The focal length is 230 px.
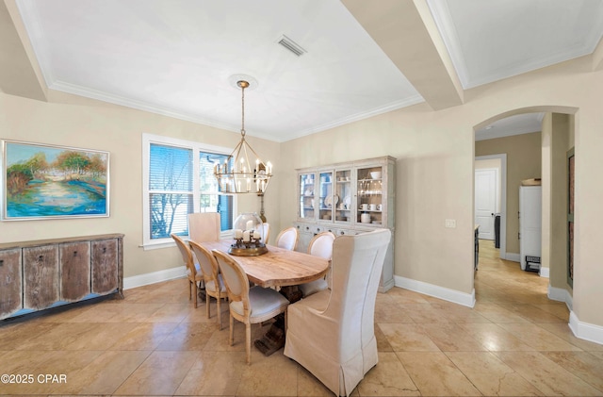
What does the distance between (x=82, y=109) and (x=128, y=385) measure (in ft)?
11.1

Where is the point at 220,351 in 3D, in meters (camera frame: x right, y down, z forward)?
(-0.72, 1.36, 2.08)

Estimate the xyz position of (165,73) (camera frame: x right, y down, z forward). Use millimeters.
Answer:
(-1586, -1460, 2723)

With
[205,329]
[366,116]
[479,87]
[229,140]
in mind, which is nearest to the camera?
[205,329]

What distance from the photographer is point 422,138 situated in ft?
11.0

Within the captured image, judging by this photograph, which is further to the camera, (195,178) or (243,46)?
(195,178)

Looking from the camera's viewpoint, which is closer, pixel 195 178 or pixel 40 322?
pixel 40 322

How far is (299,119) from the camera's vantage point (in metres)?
4.27

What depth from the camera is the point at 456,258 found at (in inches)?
121

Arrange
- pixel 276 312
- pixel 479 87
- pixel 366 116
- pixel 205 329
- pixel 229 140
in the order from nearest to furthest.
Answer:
pixel 276 312 → pixel 205 329 → pixel 479 87 → pixel 366 116 → pixel 229 140

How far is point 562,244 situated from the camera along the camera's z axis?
10.0ft

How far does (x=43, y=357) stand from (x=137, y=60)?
2.89 meters

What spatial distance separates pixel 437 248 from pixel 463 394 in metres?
1.91

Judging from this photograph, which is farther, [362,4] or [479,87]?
[479,87]

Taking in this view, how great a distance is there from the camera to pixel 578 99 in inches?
90.4

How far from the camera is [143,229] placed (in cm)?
365

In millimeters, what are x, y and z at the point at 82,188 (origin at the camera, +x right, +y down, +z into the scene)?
(-2933, -139, 3129)

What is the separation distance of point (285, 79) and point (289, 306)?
2.52 metres

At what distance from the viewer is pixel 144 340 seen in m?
2.24

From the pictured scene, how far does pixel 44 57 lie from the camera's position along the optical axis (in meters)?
2.42

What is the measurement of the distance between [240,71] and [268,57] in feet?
1.43

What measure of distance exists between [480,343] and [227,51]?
3.70m

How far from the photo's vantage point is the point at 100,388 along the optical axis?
1668 millimetres
